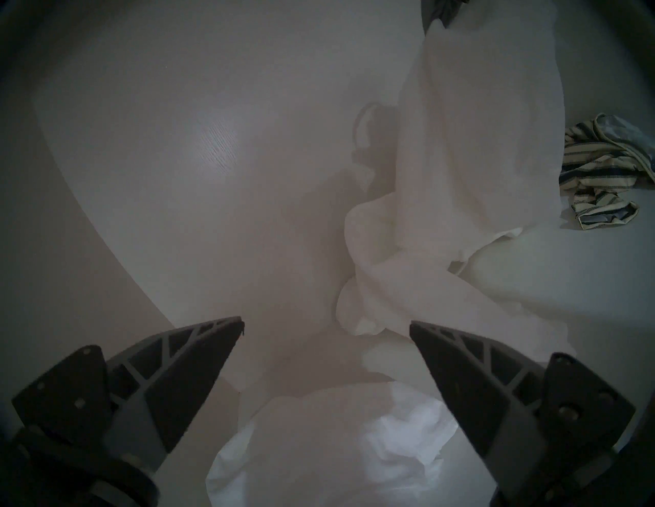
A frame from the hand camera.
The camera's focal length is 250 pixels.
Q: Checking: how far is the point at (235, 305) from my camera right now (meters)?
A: Approx. 0.499 m.
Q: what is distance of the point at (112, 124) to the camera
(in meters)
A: Approx. 0.394 m.
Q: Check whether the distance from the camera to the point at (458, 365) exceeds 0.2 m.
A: No.
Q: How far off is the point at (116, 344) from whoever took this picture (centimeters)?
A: Approx. 29.6 cm.
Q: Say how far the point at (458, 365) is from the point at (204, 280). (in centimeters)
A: Approx. 49.1 cm.
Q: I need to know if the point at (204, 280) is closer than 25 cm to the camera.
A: No.
